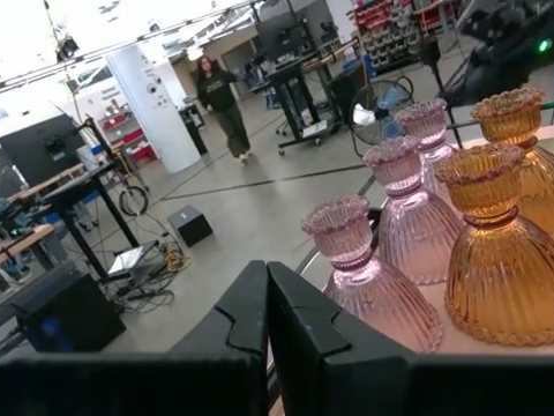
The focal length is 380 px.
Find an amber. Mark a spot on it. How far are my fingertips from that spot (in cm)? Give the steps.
Where the fingertips would meet: at (267, 276), depth ≈ 11.0 cm
Amber: at (521, 298), depth ≈ 19.2 cm
Ahead = object depth - fingertip depth = 19.2 - 11.0 = 8.2 cm
Right of the fingertips ≈ 13.9 cm
Down from the fingertips ≈ 2.6 cm
Straight-line distance = sqrt(ahead^2 + right^2 + down^2) = sqrt(8.2^2 + 13.9^2 + 2.6^2) = 16.3 cm
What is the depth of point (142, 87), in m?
5.413
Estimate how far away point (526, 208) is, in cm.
24.5
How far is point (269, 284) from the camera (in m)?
0.089
